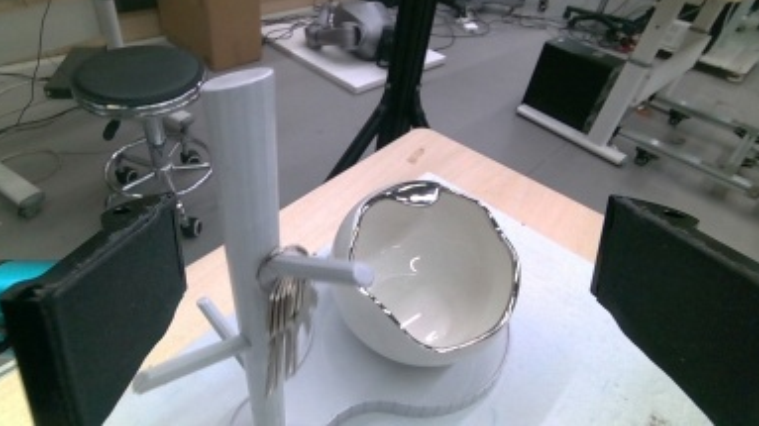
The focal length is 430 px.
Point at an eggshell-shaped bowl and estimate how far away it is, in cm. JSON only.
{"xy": [433, 308], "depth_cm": 34.6}
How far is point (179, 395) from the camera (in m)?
0.30
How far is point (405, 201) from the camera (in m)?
0.30
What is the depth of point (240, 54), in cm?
214.3
